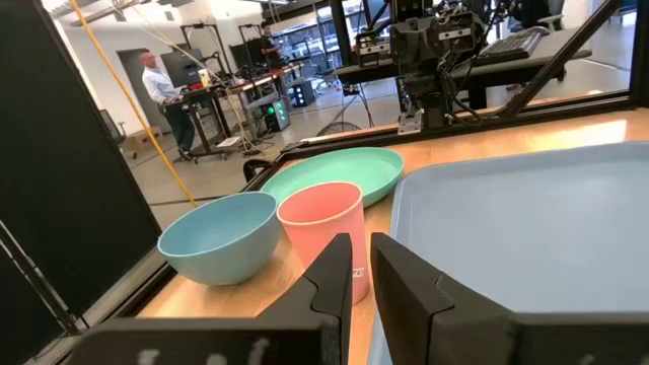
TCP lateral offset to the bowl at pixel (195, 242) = 0.189 m to the left
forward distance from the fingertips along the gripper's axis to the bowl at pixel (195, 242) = 0.291 m
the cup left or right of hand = left
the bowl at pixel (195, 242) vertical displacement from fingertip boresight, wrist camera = 0.167 m down
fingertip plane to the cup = 0.147 m
